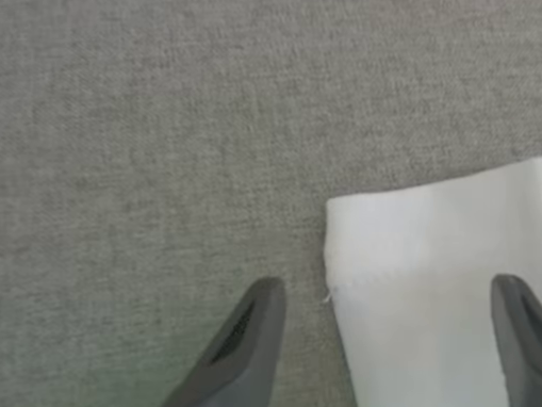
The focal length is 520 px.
Query: Estimate the camera's range to the point at [19, 32]. Tell me briefly.
Result: Around 12.9 cm.
Query: How far away from the viewer does the point at [463, 30] sit? Answer in a sentence.
Result: That's 12.9 cm.
Query: what is distance between the point at [357, 232] and the point at [19, 32]
Tell me briefly.
Result: Around 8.6 cm.
Query: Work out how far the point at [357, 232] is from the camera's viewpoint. Tell me briefly.
Result: Around 11.6 cm.
Query: From this vantage point, how far off is the point at [399, 156]? Tell me briefly.
Result: Around 12.1 cm.
Query: What is the depth value of the point at [407, 371]? Tell me briefly.
Result: 10.6 cm from the camera.
Query: Find the depth of the point at [69, 68]. Answer in a sentence.
Result: It's 12.6 cm away.
